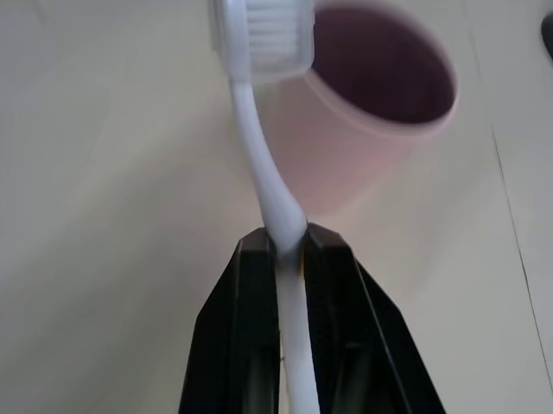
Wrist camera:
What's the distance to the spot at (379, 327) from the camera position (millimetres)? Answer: 63 mm
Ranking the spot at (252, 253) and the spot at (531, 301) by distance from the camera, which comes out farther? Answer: the spot at (531, 301)
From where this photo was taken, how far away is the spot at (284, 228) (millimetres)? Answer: 87 mm
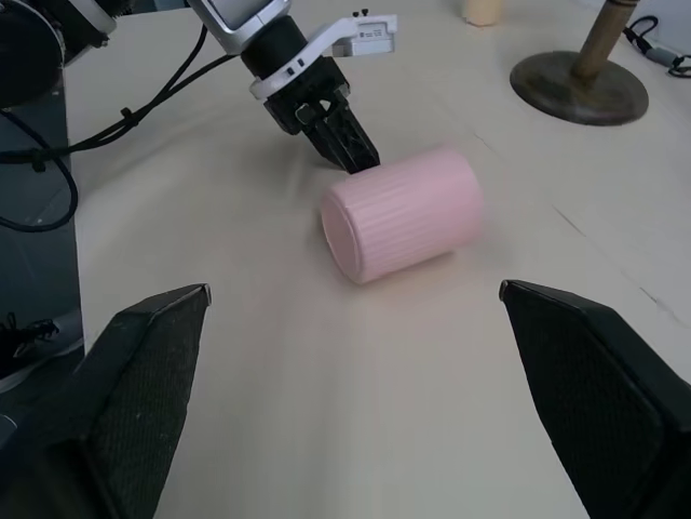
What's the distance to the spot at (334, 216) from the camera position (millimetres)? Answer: 297 mm
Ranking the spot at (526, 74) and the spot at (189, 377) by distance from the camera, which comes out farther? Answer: the spot at (526, 74)
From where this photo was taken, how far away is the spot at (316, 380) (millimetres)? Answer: 277 mm
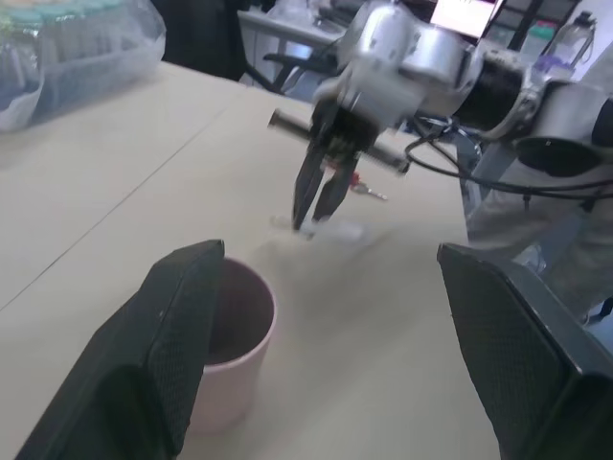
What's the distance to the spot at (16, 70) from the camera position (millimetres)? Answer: 447 mm
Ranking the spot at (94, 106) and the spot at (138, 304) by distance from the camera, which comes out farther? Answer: the spot at (94, 106)
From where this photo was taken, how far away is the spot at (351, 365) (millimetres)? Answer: 309 mm
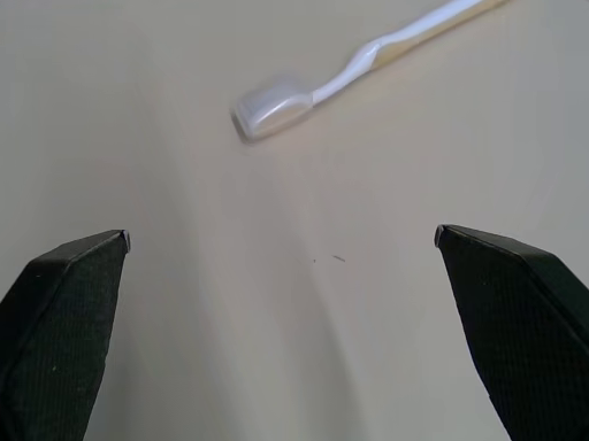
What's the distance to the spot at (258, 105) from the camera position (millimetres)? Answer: 211 mm
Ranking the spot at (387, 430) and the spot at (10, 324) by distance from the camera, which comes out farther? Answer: the spot at (387, 430)
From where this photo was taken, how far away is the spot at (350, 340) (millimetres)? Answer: 174 mm
